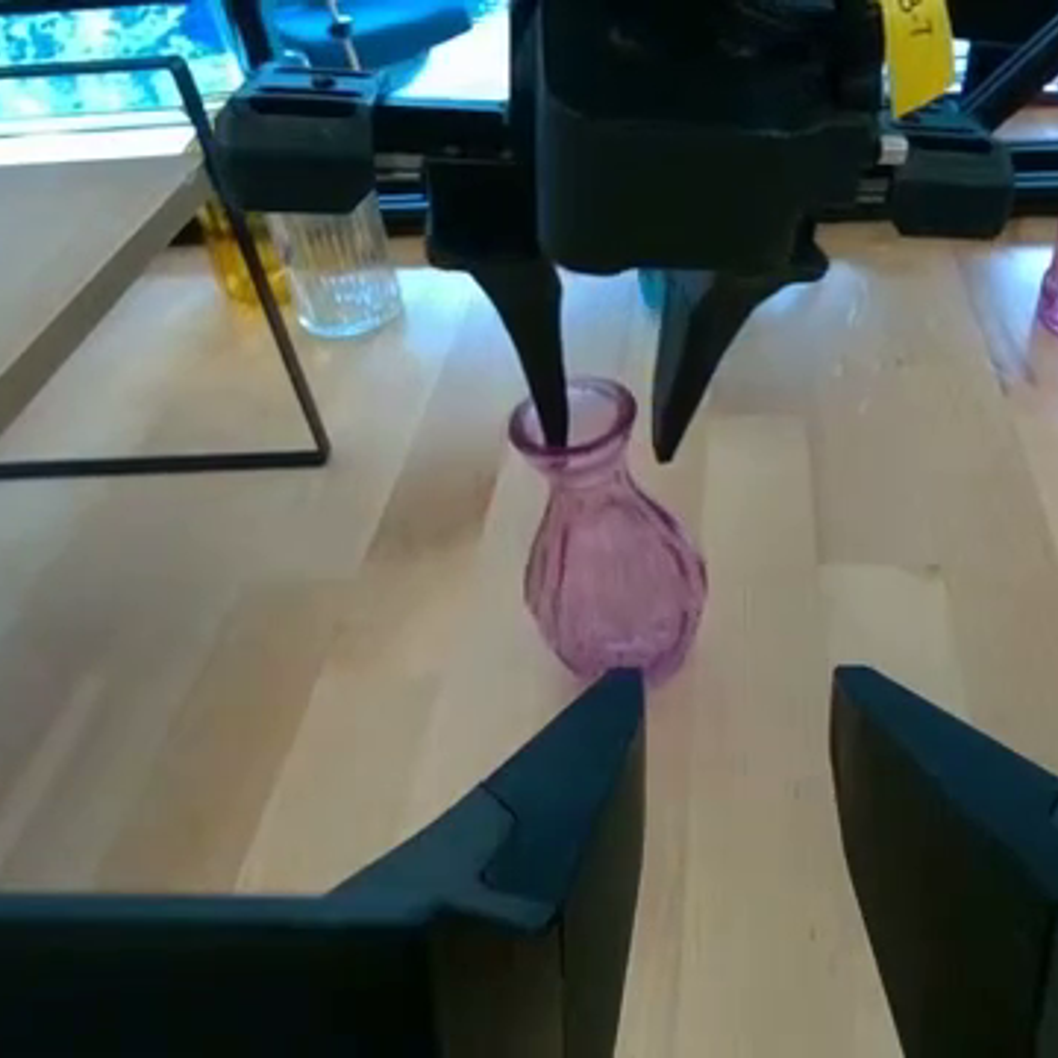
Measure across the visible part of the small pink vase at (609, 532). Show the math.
True size ≈ 4.8 cm
Edge pixels: (527, 568), (664, 509)
Size in the image = √((664 − 527)² + (568 − 509)²) = 149 px
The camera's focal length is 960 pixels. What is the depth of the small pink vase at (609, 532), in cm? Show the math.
Depth = focal length × true size ÷ size in the image = 960 × 4.8 ÷ 149 = 30.9 cm
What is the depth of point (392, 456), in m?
0.442
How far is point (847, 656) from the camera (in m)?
0.337
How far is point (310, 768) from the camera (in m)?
0.318
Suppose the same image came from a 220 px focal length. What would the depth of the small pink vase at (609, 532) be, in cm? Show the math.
Depth = focal length × true size ÷ size in the image = 220 × 4.8 ÷ 149 = 7.1 cm
